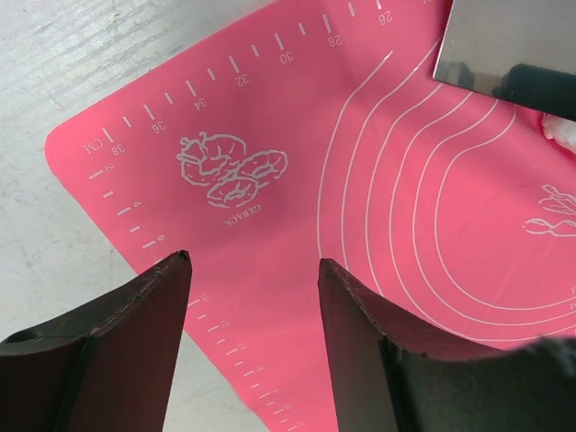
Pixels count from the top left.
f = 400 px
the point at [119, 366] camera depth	8 cm
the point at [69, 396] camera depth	6 cm
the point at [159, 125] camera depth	16 cm
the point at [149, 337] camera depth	10 cm
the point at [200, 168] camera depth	17 cm
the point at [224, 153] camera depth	17 cm
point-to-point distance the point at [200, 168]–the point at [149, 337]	8 cm
